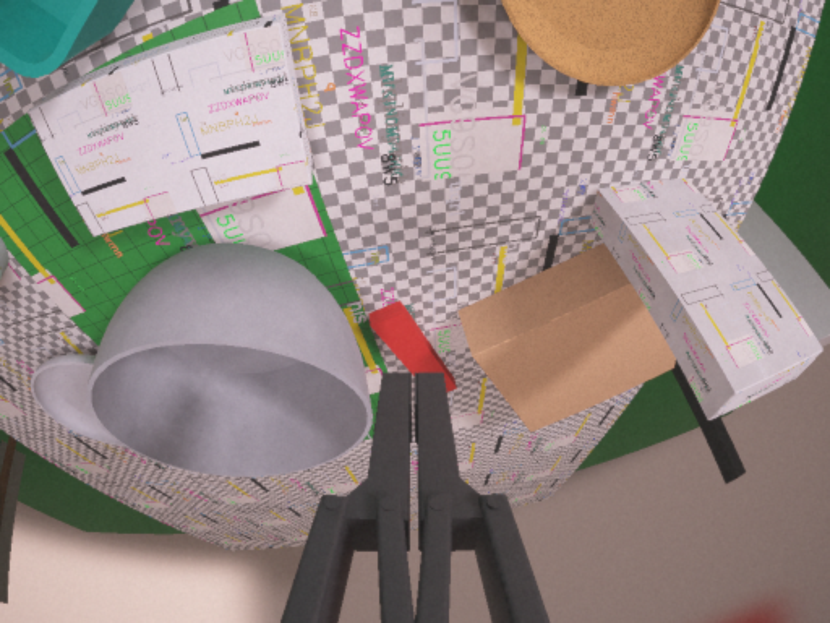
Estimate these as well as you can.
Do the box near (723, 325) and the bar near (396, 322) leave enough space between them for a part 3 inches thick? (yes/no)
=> Yes.
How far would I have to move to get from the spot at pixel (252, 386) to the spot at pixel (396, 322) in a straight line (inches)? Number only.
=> 6
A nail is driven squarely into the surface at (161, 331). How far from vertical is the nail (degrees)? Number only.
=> 90
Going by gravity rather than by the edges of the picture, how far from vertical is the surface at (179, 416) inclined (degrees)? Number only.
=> 9
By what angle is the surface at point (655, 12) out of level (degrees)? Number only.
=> 0
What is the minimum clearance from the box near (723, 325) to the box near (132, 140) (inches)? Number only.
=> 8
